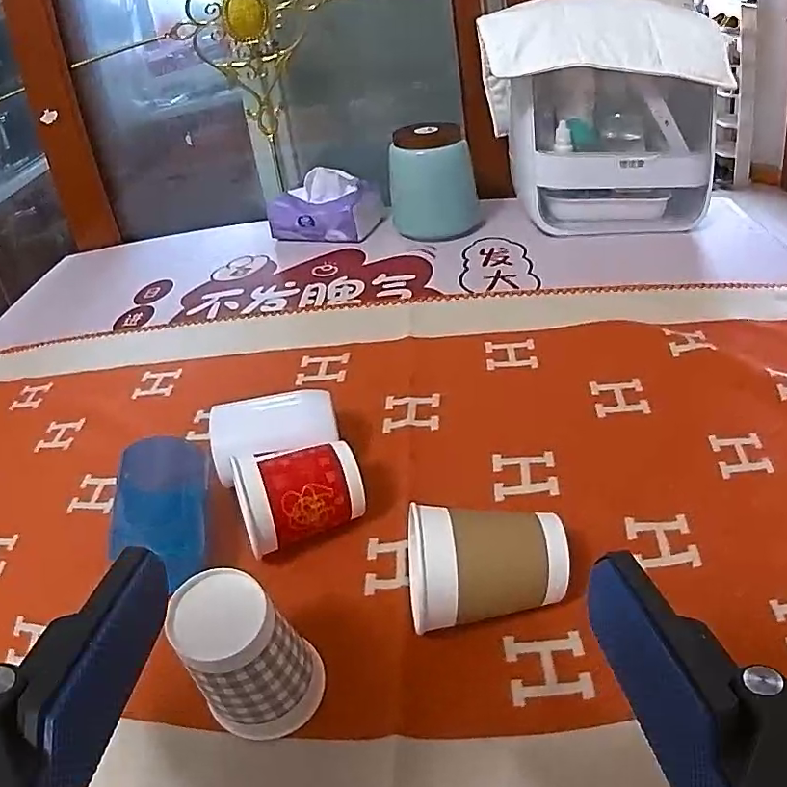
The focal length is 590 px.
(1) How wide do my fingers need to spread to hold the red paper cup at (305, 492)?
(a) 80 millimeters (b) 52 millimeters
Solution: a
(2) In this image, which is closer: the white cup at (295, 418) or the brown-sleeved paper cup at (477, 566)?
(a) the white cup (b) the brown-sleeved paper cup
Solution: b
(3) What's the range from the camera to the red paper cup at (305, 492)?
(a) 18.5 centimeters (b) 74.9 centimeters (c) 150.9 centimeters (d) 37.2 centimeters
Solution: d
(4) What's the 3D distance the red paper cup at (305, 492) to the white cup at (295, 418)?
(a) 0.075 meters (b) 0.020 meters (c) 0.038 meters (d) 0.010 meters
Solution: a
